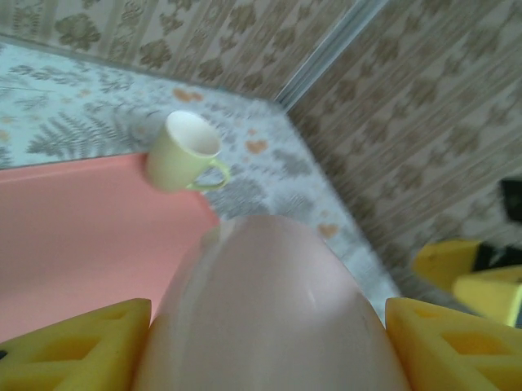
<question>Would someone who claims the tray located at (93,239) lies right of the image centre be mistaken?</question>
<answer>yes</answer>
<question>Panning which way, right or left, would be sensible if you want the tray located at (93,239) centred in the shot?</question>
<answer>left</answer>
